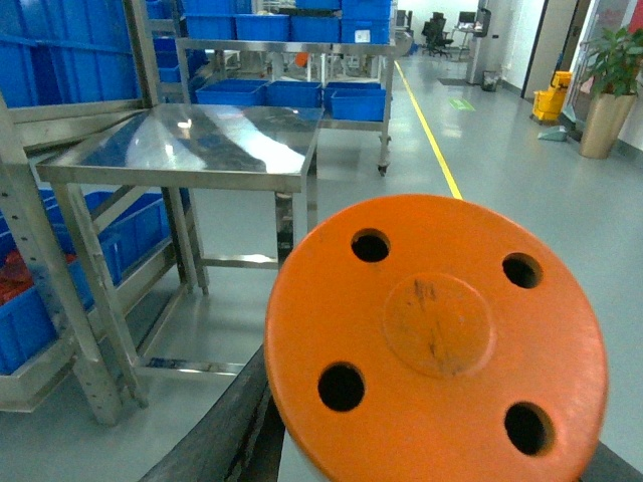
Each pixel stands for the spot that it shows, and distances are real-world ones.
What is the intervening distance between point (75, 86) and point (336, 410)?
127.2cm

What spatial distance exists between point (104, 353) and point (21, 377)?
56.0 cm

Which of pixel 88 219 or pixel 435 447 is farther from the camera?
pixel 88 219

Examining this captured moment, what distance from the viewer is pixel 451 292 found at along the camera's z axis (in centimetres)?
7.9

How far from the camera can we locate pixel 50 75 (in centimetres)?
100.9

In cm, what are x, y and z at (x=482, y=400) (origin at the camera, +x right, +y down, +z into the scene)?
(2.7, 2.6, 7.1)

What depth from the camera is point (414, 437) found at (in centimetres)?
6.8

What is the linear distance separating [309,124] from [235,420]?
1.147m

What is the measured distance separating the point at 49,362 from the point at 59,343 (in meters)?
0.047

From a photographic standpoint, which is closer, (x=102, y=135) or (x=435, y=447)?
(x=435, y=447)

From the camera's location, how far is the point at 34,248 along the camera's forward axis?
838mm

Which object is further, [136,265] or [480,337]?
[136,265]

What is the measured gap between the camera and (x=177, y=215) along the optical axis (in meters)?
1.484

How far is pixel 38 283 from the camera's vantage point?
886 mm

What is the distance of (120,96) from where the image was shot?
1.238 meters

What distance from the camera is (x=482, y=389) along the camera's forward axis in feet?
0.235

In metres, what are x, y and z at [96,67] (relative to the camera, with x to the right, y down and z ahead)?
(-0.649, -0.515, 1.124)
